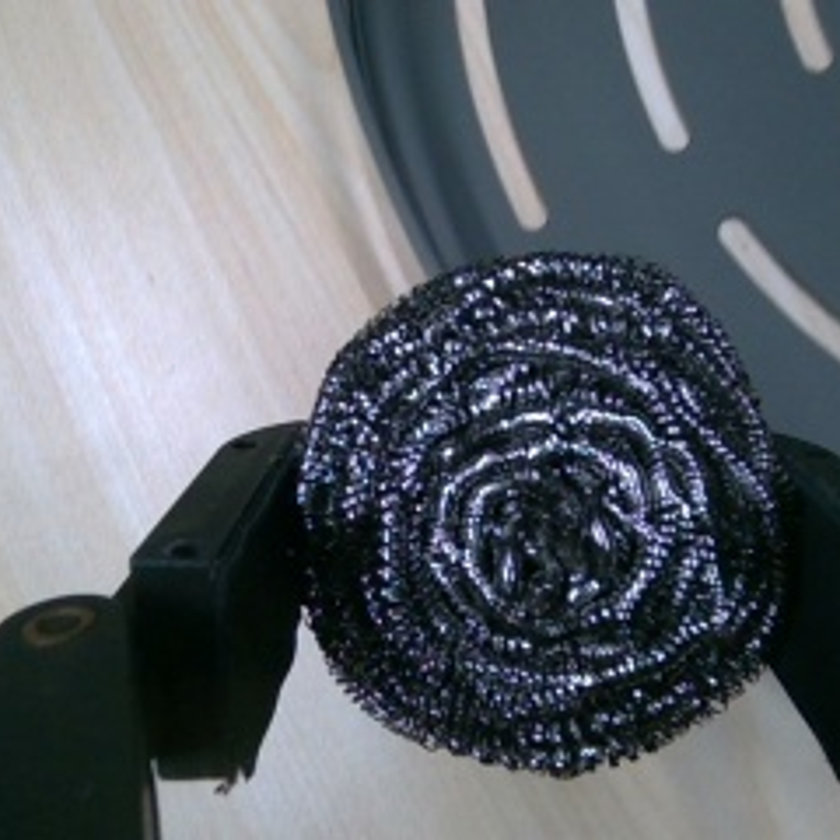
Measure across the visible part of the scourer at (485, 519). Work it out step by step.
Physical span ≈ 4.6 cm
Edges: (308, 531), (780, 501)
Apparent span = √((780 − 308)² + (531 − 501)²) = 473 px
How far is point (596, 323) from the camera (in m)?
0.067
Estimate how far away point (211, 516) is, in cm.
7.3
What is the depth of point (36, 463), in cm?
19.4
